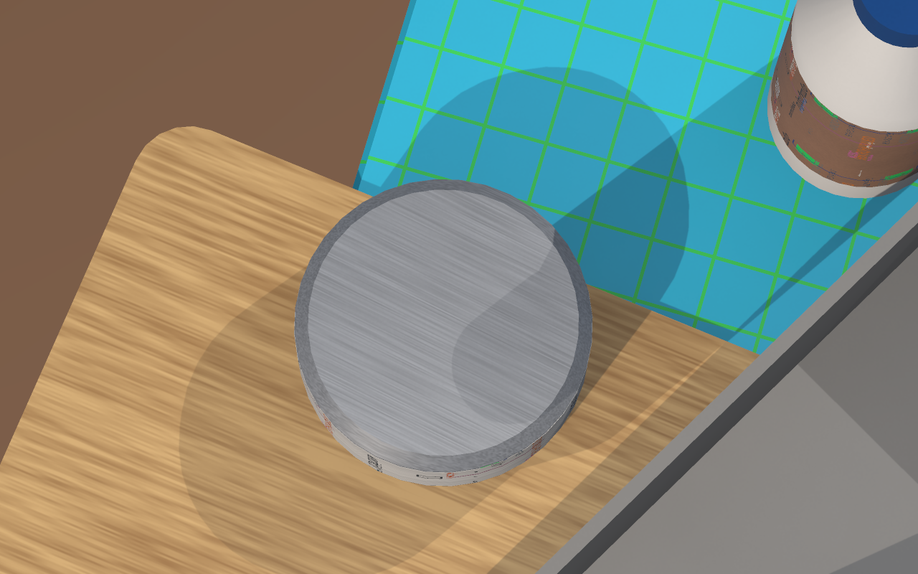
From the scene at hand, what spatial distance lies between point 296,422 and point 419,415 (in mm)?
50

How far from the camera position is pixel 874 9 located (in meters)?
1.027

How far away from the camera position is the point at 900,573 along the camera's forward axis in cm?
113.1

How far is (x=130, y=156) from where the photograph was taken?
197.7cm

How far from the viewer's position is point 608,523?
1061 millimetres

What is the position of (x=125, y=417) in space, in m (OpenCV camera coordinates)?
(-0.097, 0.038, 1.142)

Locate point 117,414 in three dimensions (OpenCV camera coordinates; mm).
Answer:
(-100, 37, 1143)

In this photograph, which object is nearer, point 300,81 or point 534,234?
point 534,234

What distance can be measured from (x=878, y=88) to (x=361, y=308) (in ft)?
0.535

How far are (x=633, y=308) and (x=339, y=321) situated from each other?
3.65 inches

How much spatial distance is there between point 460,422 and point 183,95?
898 millimetres

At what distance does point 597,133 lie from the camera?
116.3cm

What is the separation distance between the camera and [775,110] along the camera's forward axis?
3.746 ft

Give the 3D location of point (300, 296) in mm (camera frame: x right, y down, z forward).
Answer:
(-45, 3, 1117)

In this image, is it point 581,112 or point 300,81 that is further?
point 300,81

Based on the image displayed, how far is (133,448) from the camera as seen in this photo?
1.141 m

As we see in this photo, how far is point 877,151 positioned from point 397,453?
160 mm

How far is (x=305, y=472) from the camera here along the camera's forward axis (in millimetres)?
1139

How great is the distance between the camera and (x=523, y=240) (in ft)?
3.666

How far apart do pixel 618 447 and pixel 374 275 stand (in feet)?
0.296
